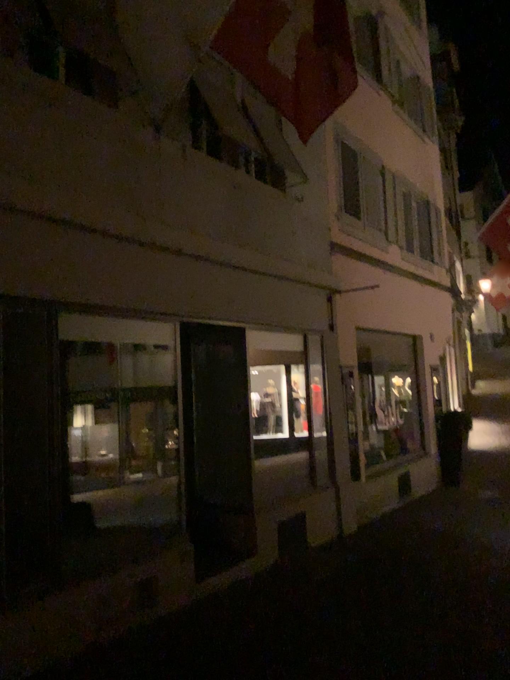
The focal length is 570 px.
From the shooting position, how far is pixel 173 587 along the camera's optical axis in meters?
4.49

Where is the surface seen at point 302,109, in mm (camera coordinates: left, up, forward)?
(-338, 1543, 3900)

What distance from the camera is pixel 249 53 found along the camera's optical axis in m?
4.29

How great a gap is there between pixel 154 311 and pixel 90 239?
2.64 feet

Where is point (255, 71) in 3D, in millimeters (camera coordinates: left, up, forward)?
(-9, 1976, 4281)

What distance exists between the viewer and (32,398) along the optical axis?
11.9 feet

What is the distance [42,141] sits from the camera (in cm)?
382

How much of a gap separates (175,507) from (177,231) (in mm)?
2333

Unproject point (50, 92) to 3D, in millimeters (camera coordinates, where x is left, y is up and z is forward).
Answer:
(1419, 1672, 3945)

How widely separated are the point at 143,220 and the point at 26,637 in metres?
3.03

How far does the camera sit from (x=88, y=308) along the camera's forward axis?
409 centimetres

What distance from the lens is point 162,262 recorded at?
186 inches

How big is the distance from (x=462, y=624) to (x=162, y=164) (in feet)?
14.4

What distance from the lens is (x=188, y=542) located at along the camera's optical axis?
15.3 ft

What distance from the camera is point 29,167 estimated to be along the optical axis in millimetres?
3699

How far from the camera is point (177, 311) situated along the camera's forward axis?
484 cm
